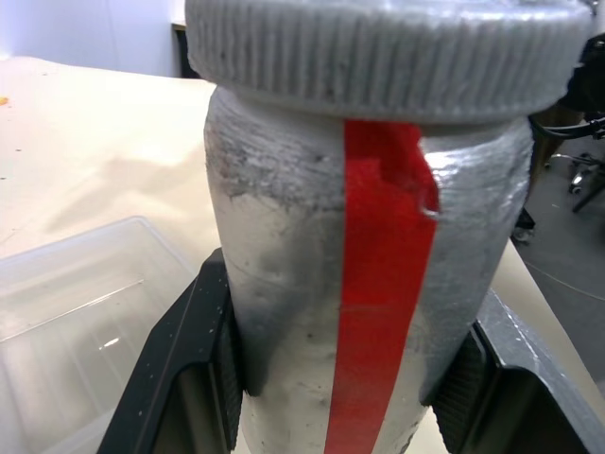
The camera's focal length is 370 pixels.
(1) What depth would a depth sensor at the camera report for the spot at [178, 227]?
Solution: 12.2 inches
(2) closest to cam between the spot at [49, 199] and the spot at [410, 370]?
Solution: the spot at [410, 370]
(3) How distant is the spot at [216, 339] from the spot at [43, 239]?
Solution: 11.7 inches
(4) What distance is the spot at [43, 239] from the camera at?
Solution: 11.4 inches
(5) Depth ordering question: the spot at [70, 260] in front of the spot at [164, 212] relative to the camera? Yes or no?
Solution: yes
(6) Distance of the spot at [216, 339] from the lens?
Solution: 2.4 inches
